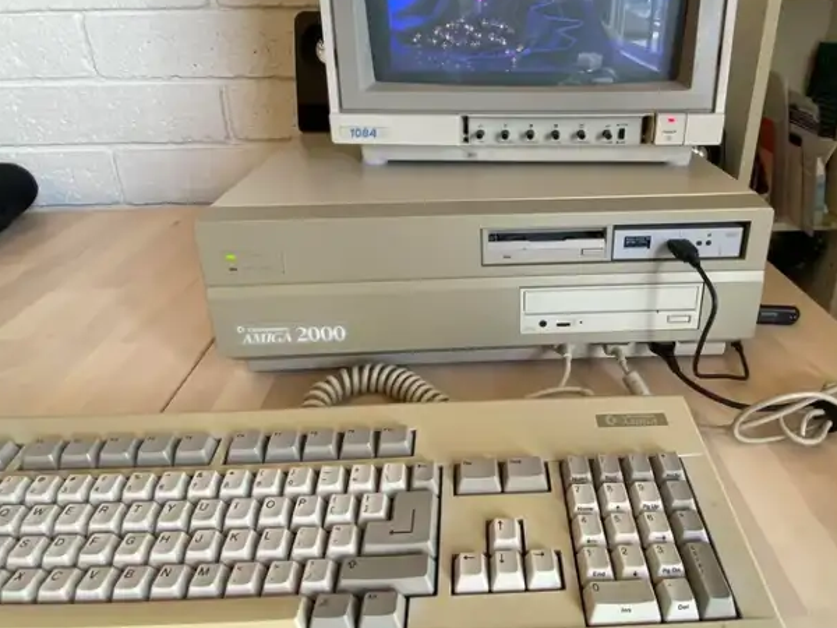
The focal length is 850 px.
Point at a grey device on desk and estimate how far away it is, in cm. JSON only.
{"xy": [472, 260], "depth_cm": 58.3}
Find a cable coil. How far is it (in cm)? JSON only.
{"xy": [373, 387], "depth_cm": 58.7}
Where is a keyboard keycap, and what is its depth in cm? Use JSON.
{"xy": [138, 624], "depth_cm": 39.9}
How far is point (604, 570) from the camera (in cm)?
42.0
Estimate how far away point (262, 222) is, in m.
0.564
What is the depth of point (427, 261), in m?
0.581
